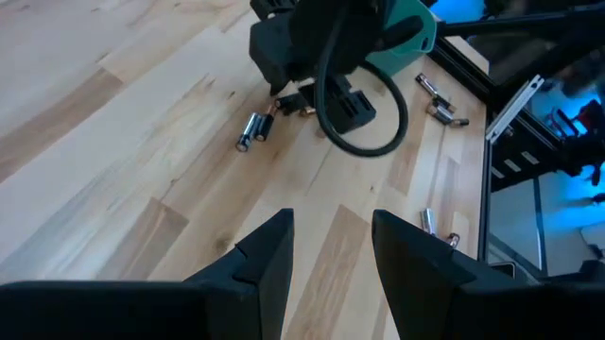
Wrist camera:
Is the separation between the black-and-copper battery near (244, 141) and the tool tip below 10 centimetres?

No.

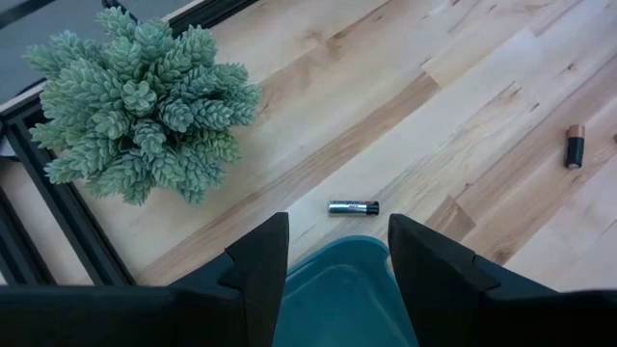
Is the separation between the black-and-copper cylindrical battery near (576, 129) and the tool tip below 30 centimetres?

No.

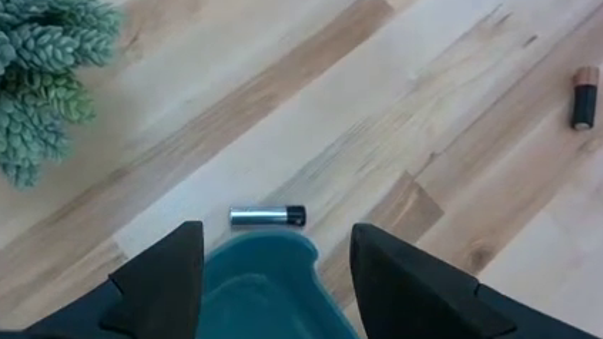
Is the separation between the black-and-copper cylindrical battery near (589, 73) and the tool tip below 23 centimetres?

No.

